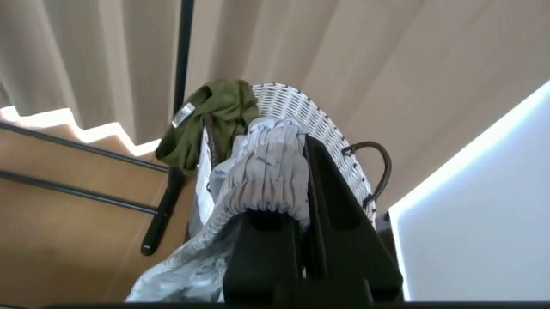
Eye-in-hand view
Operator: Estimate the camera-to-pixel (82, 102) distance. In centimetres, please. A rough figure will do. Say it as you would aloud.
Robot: Eighty-nine centimetres.
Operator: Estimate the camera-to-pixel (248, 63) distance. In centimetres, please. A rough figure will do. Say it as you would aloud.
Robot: Seventy-six centimetres.
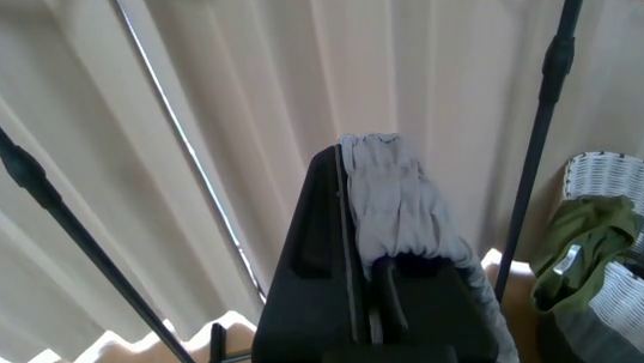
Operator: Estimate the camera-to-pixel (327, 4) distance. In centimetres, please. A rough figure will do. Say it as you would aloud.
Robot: Sixty-five centimetres.
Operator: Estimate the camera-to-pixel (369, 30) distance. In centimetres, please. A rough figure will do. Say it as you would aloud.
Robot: Sixty-five centimetres.
